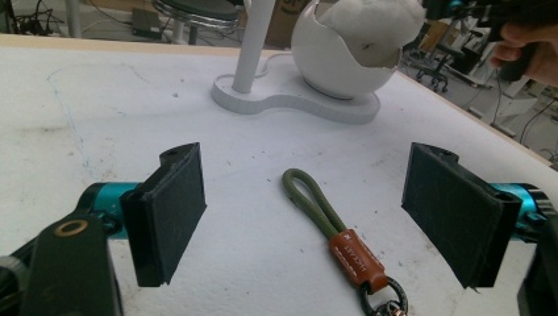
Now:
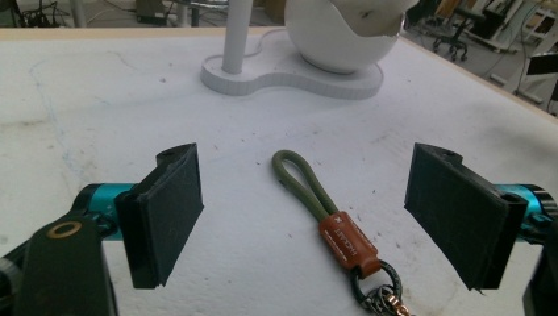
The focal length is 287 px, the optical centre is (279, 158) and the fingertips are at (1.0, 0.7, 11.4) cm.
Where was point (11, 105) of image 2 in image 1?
[30, 111]
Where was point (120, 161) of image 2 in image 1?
[138, 171]
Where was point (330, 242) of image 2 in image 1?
[340, 258]
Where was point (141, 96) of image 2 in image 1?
[155, 110]
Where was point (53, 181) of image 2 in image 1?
[74, 187]
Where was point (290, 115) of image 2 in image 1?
[296, 135]
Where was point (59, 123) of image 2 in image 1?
[78, 131]
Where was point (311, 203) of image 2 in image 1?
[320, 220]
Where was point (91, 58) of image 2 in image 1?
[106, 70]
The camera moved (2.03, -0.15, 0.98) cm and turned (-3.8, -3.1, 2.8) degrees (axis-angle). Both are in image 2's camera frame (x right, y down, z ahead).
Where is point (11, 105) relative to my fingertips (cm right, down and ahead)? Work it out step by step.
Same point in image 1: (30, 111)
Lens distortion: small
Corrected for the turn = (30, 111) rotated by (3.8, 3.1, -2.8) degrees = (51, 105)
Parallax in x = 51 - 11 = 40 px
Pixels from centre = 51 - 279 = -228 px
Depth = (focal length * move right - pixels from centre * move ahead) / parallax = (287 * 2.03 - (-228) * 0.98) / 40 = (582.61 - (-223.44)) / 40 = 806.05 / 40 = 20.2 cm
Right of the camera ≈ -19.1 cm
Down from the camera ≈ -3.7 cm
Offset = (right, down, depth) - fingertips = (-19.1, -3.7, 20.2) - (1.0, 0.7, 11.4) = (-20.1, -4.4, 8.8) cm
Would closing now pinch that exact spot? no
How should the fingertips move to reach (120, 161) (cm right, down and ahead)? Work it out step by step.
Same point in image 1: (138, 171)
Lens distortion: small
Corrected for the turn = (138, 171) rotated by (3.8, 3.1, -2.8) degrees = (157, 158)
Parallax in x = 157 - 120 = 37 px
Pixels from centre = 157 - 279 = -122 px
Depth = (focal length * move right - pixels from centre * move ahead) / parallax = (287 * 2.03 - (-122) * 0.98) / 37 = (582.61 - (-119.56)) / 37 = 702.17 / 37 = 19.0 cm
Right of the camera = (x - centre x) * depth / focal length = (120 - 279) * 19.0 / 287 = -10.5 cm
Down from the camera = (y - centre y) * depth / focal length = (161 - 158) * 19.0 / 287 = 0.2 cm
Offset = (right, down, depth) - fingertips = (-10.5, 0.2, 19.0) - (1.0, 0.7, 11.4) = (-11.5, -0.5, 7.6) cm
Would closing now pinch that exact spot? no
